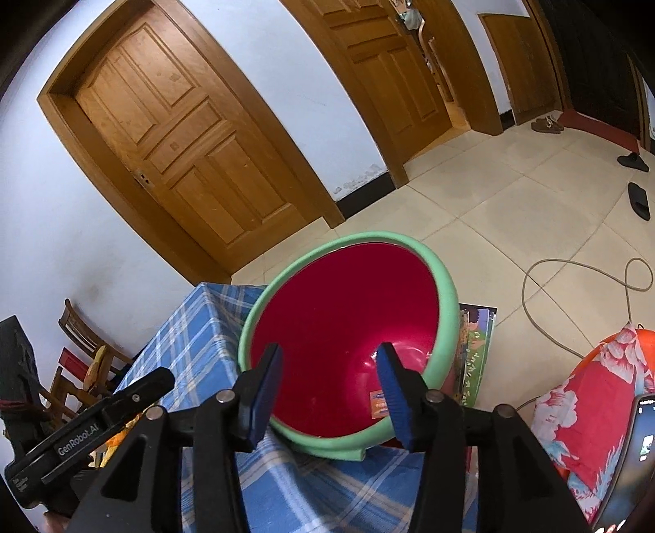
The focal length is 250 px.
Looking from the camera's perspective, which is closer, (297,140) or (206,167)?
(297,140)

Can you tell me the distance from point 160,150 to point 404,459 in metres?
1.659

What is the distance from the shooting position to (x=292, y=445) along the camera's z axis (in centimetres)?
19.7

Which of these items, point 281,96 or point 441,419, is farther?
point 281,96

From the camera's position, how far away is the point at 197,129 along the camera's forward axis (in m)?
1.056

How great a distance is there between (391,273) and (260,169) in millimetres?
1270

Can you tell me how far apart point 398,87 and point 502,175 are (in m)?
0.893

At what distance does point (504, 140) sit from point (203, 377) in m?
1.876

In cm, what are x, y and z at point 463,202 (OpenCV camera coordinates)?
(62.6, -38.3, 100.4)

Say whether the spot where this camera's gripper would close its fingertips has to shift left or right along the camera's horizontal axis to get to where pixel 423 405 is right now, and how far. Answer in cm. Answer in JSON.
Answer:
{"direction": "right", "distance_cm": 3.1}

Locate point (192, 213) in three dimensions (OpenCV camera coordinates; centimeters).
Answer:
(-84.9, -44.5, 136.6)

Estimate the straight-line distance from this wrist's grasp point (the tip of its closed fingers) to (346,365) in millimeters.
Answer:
336

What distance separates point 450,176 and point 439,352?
133.4 cm

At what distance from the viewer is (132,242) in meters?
1.117

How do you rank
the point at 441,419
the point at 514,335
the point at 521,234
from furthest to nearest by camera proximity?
the point at 521,234 → the point at 514,335 → the point at 441,419

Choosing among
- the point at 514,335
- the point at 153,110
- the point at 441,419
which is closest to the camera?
the point at 441,419

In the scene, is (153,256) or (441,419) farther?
(153,256)

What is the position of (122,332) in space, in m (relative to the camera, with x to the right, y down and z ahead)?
(-1.610, 0.369, 1.449)

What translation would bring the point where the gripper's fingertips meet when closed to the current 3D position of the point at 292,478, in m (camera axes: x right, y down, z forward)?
(-0.027, 0.104, 0.012)

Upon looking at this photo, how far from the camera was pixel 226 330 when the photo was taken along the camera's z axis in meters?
0.332

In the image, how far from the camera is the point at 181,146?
1.093 m

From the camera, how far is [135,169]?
1.076 m

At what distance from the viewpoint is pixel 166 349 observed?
1.205 ft

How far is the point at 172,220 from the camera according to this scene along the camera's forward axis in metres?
1.330

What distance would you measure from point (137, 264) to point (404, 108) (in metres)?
1.978

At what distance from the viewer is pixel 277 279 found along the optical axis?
0.330 m

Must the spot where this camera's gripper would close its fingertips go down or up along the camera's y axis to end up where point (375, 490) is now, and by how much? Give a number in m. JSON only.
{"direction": "down", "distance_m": 0.132}
